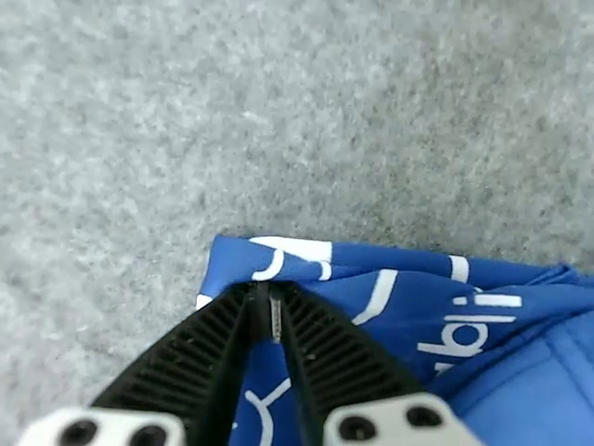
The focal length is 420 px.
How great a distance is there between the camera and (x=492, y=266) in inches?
5.14

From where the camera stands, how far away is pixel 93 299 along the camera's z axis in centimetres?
13.5

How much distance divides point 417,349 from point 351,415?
0.215ft

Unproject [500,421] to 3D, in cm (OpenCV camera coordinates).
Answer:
(6.3, 6.0, 12.4)

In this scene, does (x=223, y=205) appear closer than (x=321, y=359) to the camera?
No

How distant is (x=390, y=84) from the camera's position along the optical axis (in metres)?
0.129

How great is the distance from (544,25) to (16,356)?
0.197 meters

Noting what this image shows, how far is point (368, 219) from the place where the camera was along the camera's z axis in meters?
0.139

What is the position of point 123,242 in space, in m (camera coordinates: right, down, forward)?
(-0.051, 0.008, 0.132)

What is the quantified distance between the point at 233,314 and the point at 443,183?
0.080m

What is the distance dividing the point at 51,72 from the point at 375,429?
4.75 inches

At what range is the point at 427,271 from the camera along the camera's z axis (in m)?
0.127

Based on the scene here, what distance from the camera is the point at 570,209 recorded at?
0.146m

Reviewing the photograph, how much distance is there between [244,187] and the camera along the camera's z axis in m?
0.131

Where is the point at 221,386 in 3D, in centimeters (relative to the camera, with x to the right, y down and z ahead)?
(-1.4, 3.5, 8.9)

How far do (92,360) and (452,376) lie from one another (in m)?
0.116

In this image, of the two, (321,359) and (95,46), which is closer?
(321,359)

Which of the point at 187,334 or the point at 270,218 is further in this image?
the point at 270,218

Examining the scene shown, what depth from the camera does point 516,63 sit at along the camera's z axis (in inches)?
5.18

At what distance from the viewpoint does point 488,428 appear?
12.5cm

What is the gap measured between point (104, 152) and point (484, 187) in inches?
4.76
